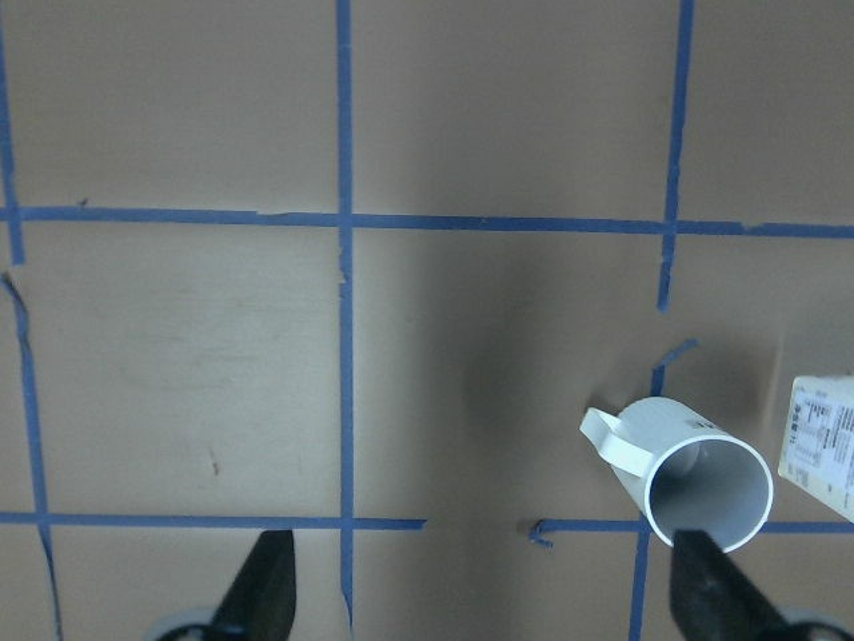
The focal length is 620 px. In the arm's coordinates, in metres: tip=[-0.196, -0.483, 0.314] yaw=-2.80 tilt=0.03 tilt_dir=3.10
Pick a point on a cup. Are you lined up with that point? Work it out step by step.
Cup: at (691, 477)
Going straight down, the gripper lands at: (437, 346)
Error right in the image ~ 0.195 m
Error up in the image ~ -0.105 m
Image right, in the arm's axes = (cos(yaw), sin(yaw)) = (cos(-2.80), sin(-2.80)) = (-0.942, -0.335)
Image up, in the arm's axes = (-sin(yaw), cos(yaw)) = (0.335, -0.942)
Move = error right * image right + error up * image up = 0.195 * (-0.942, -0.335) + (-0.105) * (0.335, -0.942) = (-0.219, 0.034) m
New position = tip + move = (-0.196, -0.483) + (-0.219, 0.034) = (-0.415, -0.449) m
Length of the move = sqrt((-0.219)**2 + 0.034**2) = 0.222 m
Lined up (within 0.02 m)? 0.222 >= 0.02, so no
